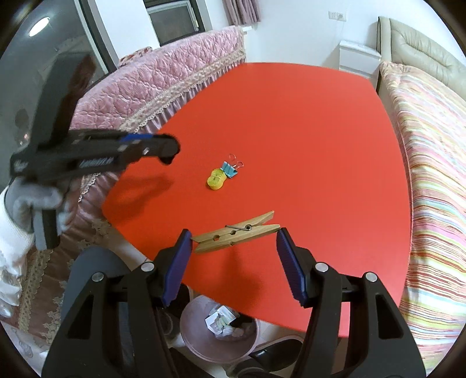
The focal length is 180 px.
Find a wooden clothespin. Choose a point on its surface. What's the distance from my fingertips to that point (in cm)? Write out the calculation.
Where the fingertips would meet: at (234, 238), depth ≈ 12.9 cm
Wooden clothespin: at (248, 230), depth ≈ 11.5 cm
Forward = object depth − fingertip depth = 11.5 − 12.9 = -1.4 cm
Right of the fingertips ≈ 0.9 cm
Down from the fingertips ≈ -0.9 cm
Distance = √(forward² + right² + down²) = √((-1.4)² + 0.9² + (-0.9)²) = 1.9 cm
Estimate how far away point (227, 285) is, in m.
0.180
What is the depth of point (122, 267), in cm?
29.3
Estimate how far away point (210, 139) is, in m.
0.333
